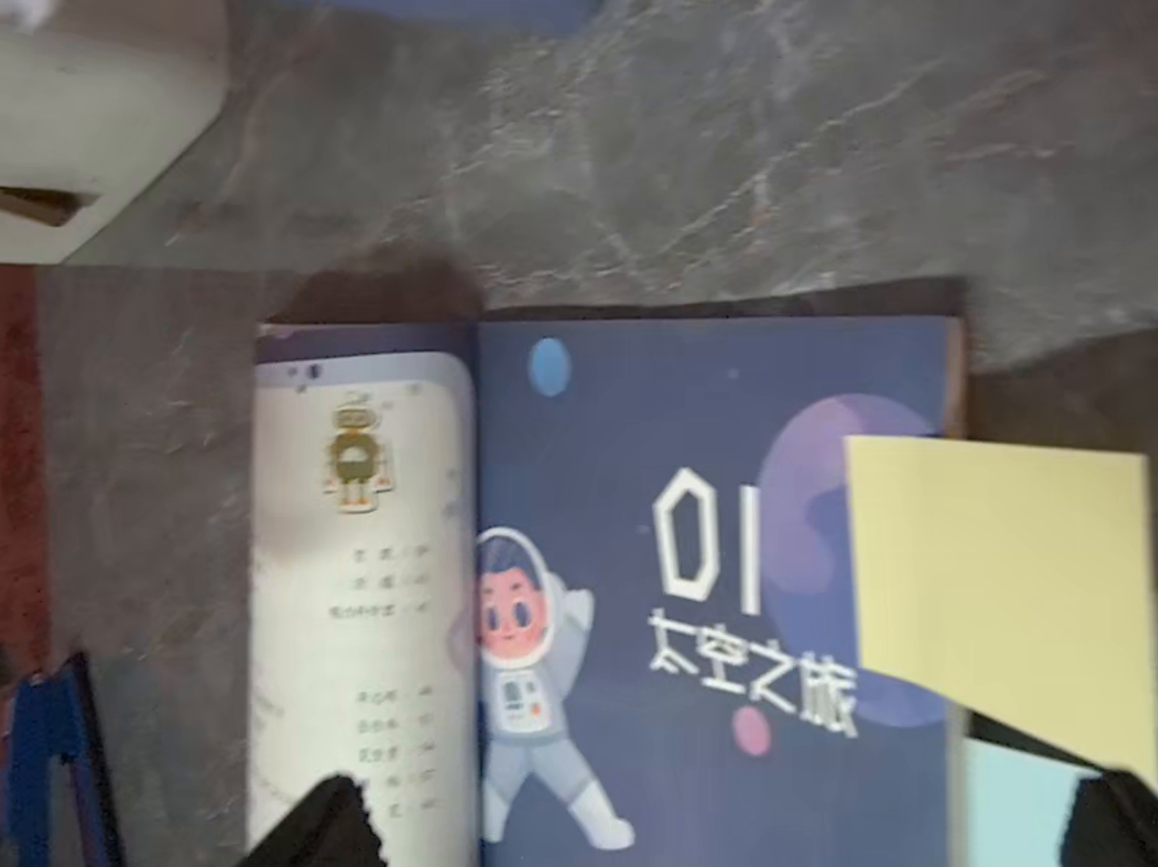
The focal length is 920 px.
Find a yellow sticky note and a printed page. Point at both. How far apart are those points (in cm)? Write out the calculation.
Yellow sticky note: at (1003, 542), depth ≈ 18.9 cm
Printed page: at (361, 490), depth ≈ 30.6 cm
Difference in the image plane ≈ 17.8 cm
Depth difference = 30.6 - 18.9 = 11.7 cm
Straight-line distance = √(difference in the image plane² + depth difference²) = √(17.8² + 11.7²) = 21.3 cm
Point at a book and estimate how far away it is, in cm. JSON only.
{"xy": [551, 558], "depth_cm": 29.7}
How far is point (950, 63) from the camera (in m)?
0.216
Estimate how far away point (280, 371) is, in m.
0.321
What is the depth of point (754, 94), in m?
0.251
